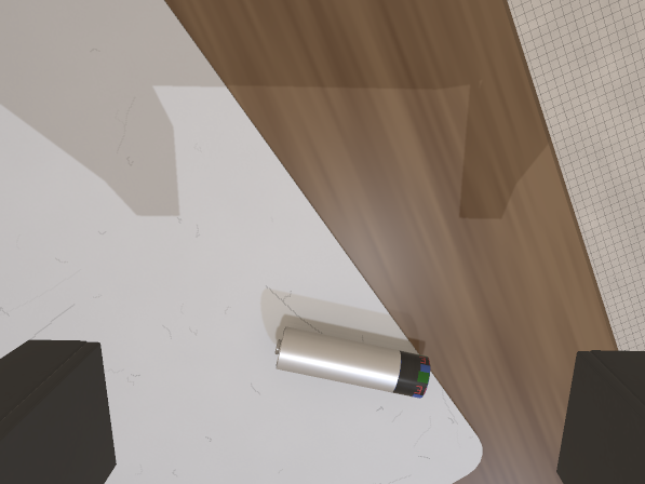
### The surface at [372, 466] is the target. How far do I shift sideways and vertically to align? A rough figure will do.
right by 11 mm; down by 81 mm

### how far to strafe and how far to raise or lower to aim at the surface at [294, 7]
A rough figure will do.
left by 14 mm; up by 77 mm

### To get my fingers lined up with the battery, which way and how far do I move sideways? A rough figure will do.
right by 4 mm

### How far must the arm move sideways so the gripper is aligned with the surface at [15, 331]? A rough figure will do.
left by 112 mm

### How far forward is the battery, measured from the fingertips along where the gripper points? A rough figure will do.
72 mm

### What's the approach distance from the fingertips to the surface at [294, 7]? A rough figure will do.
89 mm

